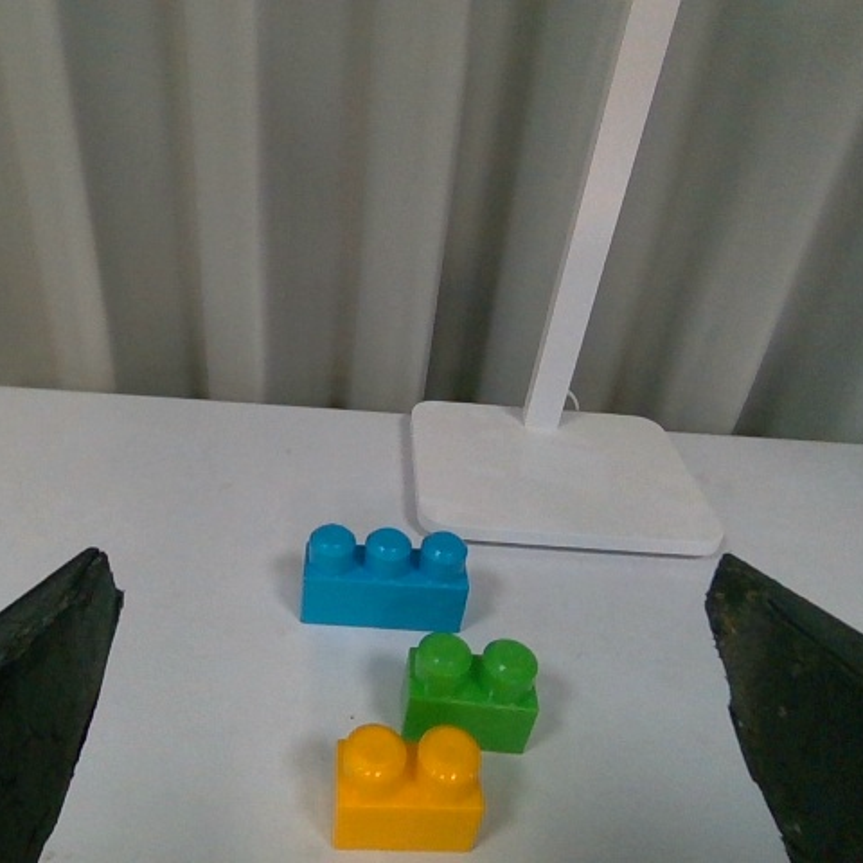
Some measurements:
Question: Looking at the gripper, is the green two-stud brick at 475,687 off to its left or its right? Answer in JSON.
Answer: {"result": "right"}

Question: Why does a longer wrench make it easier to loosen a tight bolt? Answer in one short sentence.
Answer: A longer wrench gives more leverage, so the same push produces more turning force.

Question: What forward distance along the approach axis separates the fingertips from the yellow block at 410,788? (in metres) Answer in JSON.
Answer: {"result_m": 0.109}

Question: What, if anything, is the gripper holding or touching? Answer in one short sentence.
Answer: The gripper isn't holding or touching anything.

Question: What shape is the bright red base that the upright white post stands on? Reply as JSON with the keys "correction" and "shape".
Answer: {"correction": "The base is white, not red.", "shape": "a flat rectangle with rounded corners"}

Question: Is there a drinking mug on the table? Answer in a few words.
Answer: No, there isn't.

